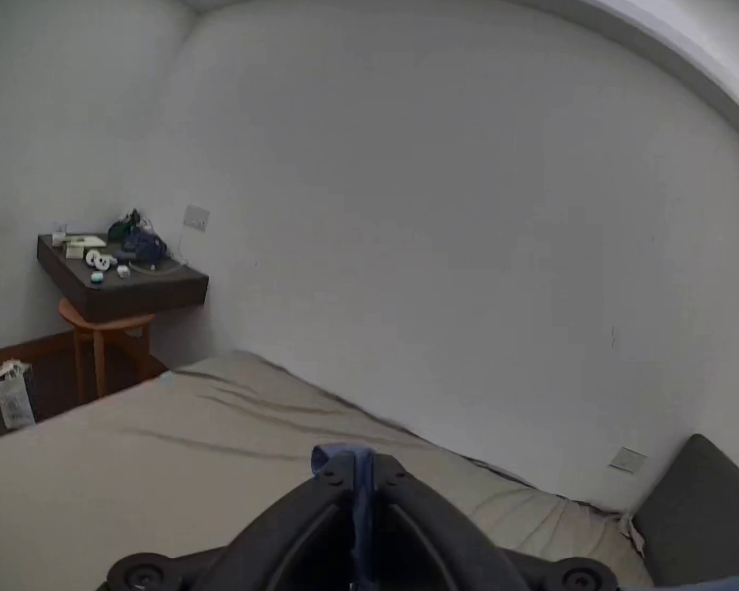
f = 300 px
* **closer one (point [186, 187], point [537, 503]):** point [537, 503]
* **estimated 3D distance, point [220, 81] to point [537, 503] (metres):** 2.36
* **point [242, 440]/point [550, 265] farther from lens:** point [550, 265]
